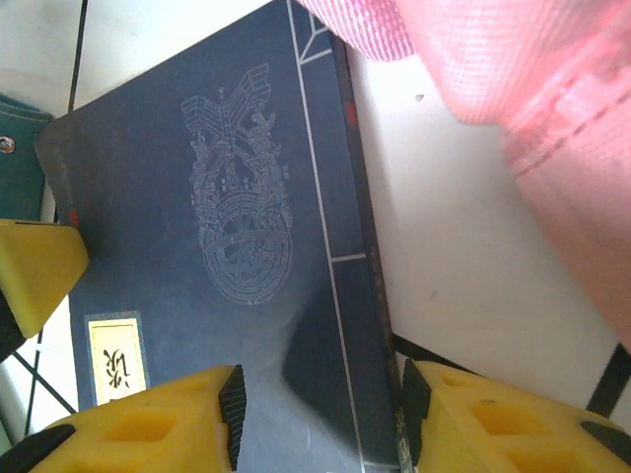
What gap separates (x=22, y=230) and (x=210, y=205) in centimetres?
5.6

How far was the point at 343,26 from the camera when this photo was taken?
8.3 cm

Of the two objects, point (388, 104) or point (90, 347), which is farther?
point (90, 347)

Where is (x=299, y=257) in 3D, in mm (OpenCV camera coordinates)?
(-4, 4, 100)

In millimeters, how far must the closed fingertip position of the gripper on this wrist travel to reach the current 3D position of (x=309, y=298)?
21

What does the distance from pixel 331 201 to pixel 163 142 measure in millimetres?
62

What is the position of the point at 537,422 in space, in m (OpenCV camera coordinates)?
(0.037, 0.031, 0.065)

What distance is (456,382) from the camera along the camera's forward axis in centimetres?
7.8

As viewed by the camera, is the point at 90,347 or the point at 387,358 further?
the point at 90,347

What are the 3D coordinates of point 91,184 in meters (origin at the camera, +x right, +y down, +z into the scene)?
(-0.082, -0.021, 0.142)

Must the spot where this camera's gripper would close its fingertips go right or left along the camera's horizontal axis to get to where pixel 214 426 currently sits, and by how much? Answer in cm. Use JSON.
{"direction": "left", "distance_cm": 2.1}

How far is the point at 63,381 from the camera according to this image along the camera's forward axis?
17.5 centimetres

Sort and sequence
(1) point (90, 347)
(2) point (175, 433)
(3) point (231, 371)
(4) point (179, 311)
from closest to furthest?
(2) point (175, 433) < (3) point (231, 371) < (4) point (179, 311) < (1) point (90, 347)

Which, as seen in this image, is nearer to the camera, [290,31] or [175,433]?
[175,433]

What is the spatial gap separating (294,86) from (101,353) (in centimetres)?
12.2

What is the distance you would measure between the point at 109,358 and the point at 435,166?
0.434 ft

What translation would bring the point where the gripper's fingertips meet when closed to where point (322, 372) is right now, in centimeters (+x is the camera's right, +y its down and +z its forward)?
(0.0, -0.1, 0.7)

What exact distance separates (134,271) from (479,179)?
0.11 m

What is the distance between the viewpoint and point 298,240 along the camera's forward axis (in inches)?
3.92

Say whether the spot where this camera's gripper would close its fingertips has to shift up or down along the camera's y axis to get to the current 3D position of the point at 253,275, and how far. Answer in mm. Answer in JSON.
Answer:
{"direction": "up", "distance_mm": 25}

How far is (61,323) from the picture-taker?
0.17 metres

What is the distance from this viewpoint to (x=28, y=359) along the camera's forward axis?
0.19 meters

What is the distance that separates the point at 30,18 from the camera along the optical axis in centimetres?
17.3

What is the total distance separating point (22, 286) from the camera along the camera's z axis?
0.360ft

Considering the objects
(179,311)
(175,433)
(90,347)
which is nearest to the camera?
(175,433)

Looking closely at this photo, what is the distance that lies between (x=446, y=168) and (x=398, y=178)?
0.01 metres

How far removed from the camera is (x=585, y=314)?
0.08 m
